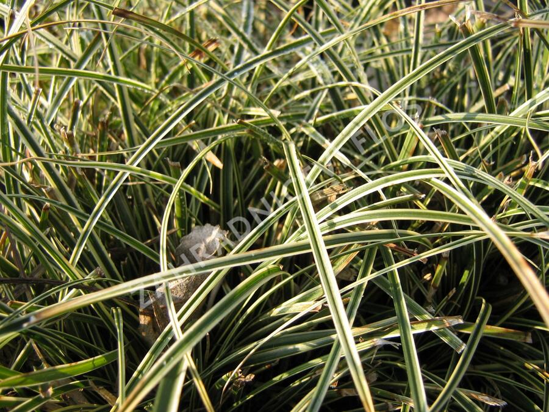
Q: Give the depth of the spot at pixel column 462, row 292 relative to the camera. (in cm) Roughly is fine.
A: 27 cm
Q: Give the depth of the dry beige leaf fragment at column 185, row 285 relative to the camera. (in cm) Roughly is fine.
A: 26 cm
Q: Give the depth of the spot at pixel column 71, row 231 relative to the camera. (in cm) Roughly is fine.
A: 27 cm
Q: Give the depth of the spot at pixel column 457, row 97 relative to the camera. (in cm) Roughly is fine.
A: 34 cm
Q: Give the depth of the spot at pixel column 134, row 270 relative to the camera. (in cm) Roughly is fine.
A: 29 cm
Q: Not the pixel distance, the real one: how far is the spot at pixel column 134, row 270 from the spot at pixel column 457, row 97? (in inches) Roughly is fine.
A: 7 in
